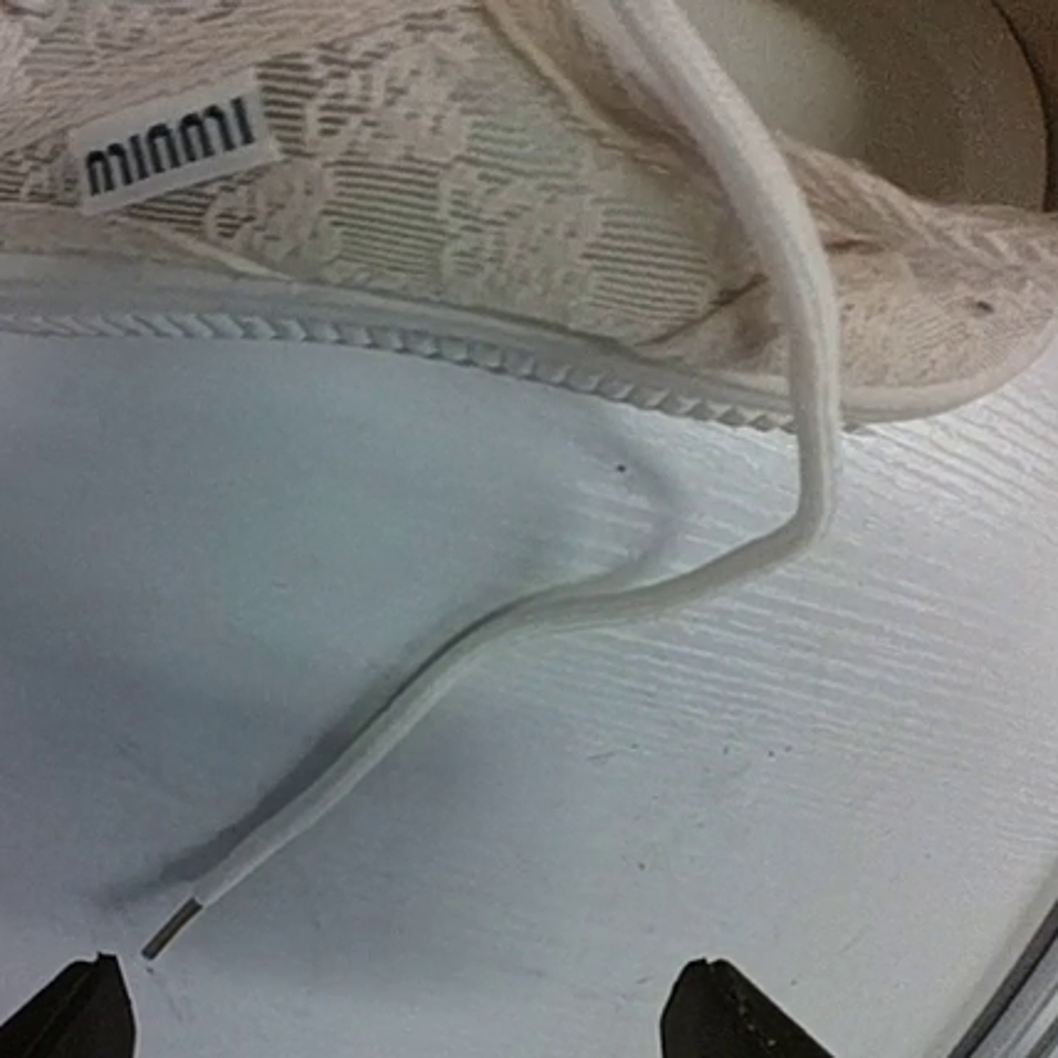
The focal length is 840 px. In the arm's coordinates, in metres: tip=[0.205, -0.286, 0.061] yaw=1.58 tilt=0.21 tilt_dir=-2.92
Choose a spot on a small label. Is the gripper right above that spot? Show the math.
Small label: pixel (179, 142)
Spot straight below the gripper: (428, 771)
Gap right in the picture ≈ -0.022 m
Gap up in the picture ≈ 0.097 m
Picture right, in the arm's axes = (cos(yaw), sin(yaw)) = (cos(1.58), sin(1.58)) = (-0.009, 1.000)
Picture up, in the arm's axes = (-sin(yaw), cos(yaw)) = (-1.000, -0.009)
Move = gap right · picture right + gap up · picture up = -0.022 · (-0.009, 1.000) + 0.097 · (-1.000, -0.009) = (-0.097, -0.023) m
New position = tip + move = (0.205, -0.286) + (-0.097, -0.023) = (0.108, -0.309) m
Distance to move = √((-0.097)² + (-0.023)²) = 0.100 m
Lined up (within 0.02 m)? 0.100 ≥ 0.02, so no
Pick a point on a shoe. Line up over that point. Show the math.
Shoe: pixel (438, 179)
Spot straight below the gripper: (428, 771)
Gap right in the picture ≈ 0.003 m
Gap up in the picture ≈ 0.091 m
Picture right, in the arm's axes = (cos(yaw), sin(yaw)) = (cos(1.58), sin(1.58)) = (-0.009, 1.000)
Picture up, in the arm's axes = (-sin(yaw), cos(yaw)) = (-1.000, -0.009)
Move = gap right · picture right + gap up · picture up = 0.003 · (-0.009, 1.000) + 0.091 · (-1.000, -0.009) = (-0.091, 0.002) m
New position = tip + move = (0.205, -0.286) + (-0.091, 0.002) = (0.114, -0.284) m
Distance to move = √((-0.091)² + 0.002²) = 0.091 m
Lined up before the move (within 0.02 m)? 0.091 ≥ 0.02, so no
